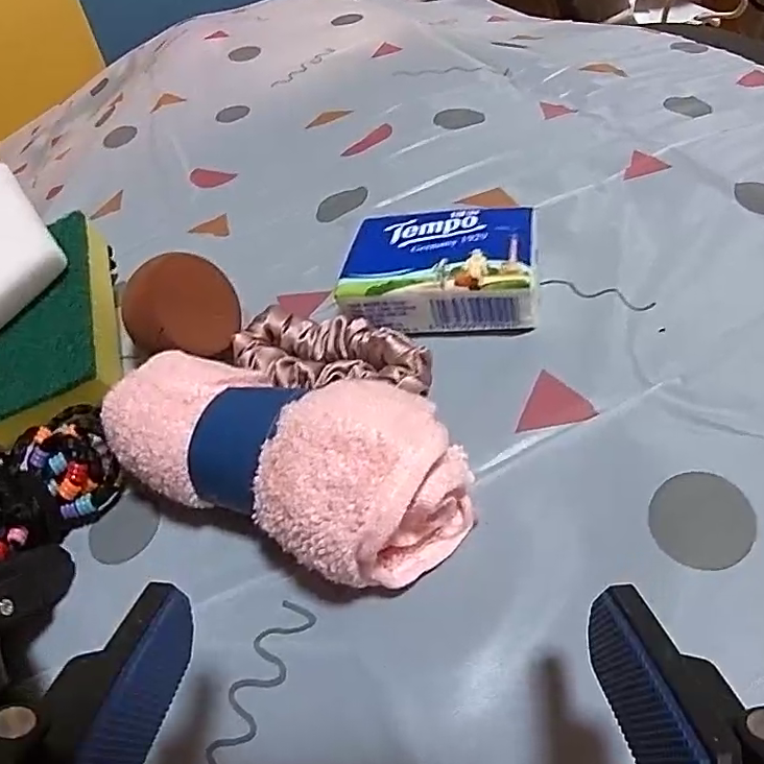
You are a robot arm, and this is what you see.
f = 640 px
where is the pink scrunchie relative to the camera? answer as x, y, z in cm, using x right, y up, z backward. (-2.0, 2.5, -22.7)
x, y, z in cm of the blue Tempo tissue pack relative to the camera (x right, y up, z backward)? (2.1, 5.2, -22.3)
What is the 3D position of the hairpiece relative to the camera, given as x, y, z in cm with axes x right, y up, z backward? (-12.6, -2.3, -20.0)
